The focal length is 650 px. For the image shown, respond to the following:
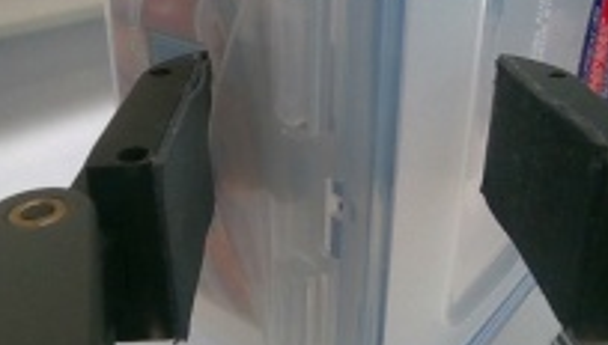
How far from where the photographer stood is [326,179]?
106 mm

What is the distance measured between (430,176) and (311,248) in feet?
0.097

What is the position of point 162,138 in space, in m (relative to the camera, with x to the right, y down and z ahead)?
(-0.019, -0.005, 0.085)

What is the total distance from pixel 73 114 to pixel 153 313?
236 mm

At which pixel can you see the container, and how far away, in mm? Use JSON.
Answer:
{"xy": [394, 34], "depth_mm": 95}

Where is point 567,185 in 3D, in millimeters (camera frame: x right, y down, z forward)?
(36, 2, 87)

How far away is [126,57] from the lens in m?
0.145

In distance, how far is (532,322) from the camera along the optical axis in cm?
42.5

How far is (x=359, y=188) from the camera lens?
102 millimetres

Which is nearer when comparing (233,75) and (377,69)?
(377,69)

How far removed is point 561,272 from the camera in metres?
0.089

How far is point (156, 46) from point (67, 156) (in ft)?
0.574

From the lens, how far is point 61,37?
31.2 cm

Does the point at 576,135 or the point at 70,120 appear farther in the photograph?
the point at 70,120

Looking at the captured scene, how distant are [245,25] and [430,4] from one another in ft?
0.103

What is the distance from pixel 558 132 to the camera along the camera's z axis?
89mm

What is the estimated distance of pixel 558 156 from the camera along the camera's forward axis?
0.293 feet

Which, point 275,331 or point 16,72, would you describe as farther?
point 16,72
